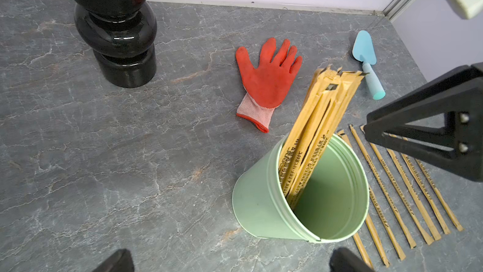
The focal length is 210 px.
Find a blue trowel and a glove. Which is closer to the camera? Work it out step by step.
Blue trowel: pixel (363, 50), depth ≈ 53.5 cm
Glove: pixel (267, 81), depth ≈ 42.0 cm
Comparison: 42.0 < 53.5
Answer: glove
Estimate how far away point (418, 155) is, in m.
0.15
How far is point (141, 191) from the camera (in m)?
0.30
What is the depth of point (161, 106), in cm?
35.9
